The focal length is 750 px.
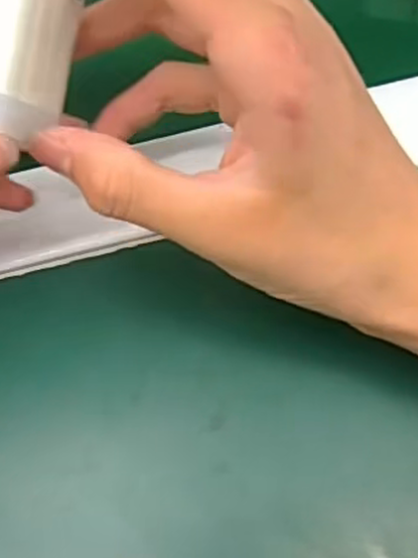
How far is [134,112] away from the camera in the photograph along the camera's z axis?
0.819 ft

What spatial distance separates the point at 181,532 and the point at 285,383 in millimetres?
57

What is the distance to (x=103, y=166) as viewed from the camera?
206 millimetres

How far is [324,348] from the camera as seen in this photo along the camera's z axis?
0.249m

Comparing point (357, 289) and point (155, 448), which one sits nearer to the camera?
point (357, 289)

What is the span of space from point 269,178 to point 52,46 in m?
0.075

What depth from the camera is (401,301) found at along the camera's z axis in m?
0.215

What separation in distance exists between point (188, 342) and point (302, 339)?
0.126 ft

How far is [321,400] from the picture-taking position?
0.247 meters

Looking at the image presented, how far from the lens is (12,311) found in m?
0.265

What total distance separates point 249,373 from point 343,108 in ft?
0.317

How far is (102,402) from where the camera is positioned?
25.4cm

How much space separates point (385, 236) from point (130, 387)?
0.329 feet

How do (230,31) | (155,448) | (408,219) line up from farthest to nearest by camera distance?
(155,448)
(408,219)
(230,31)

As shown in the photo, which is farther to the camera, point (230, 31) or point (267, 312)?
point (267, 312)

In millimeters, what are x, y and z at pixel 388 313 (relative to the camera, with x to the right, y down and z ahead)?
(50, 9, 217)

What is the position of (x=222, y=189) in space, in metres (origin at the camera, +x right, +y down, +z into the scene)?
(0.004, -0.025, 0.206)

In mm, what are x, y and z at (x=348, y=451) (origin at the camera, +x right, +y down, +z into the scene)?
(43, 53, 243)

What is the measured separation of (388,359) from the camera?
0.244m

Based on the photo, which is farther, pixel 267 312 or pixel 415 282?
pixel 267 312

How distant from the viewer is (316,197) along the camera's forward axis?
20.2cm

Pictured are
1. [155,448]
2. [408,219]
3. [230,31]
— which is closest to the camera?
[230,31]

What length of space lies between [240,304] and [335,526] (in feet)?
0.246
